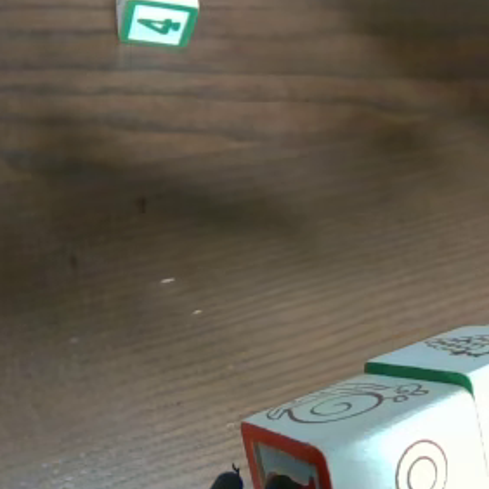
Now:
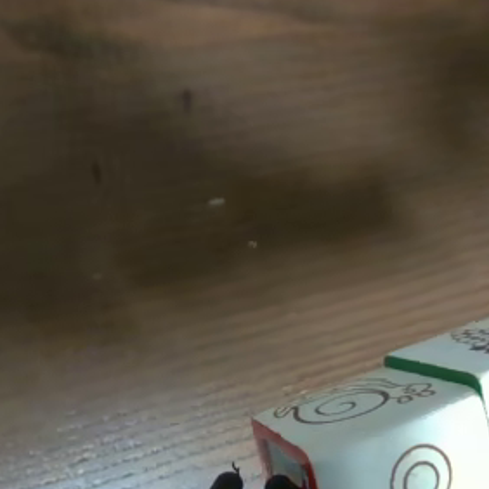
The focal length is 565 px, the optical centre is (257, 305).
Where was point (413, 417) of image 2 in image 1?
moved
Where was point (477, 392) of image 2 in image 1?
moved
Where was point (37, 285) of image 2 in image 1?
[27, 350]
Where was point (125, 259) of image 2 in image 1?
[97, 327]
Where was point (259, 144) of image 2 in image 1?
[200, 234]
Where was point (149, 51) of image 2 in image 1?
[113, 168]
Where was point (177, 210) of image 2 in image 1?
[137, 288]
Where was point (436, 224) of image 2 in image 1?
[346, 290]
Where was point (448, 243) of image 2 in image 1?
[356, 305]
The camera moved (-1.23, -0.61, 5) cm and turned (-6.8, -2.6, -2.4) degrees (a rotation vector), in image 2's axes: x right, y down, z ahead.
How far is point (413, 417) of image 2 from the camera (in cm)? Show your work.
In image 1: it moved, so can't triangulate
Depth ≈ 8.5 cm
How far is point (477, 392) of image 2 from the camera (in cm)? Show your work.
In image 1: it moved, so can't triangulate
Depth ≈ 8.9 cm
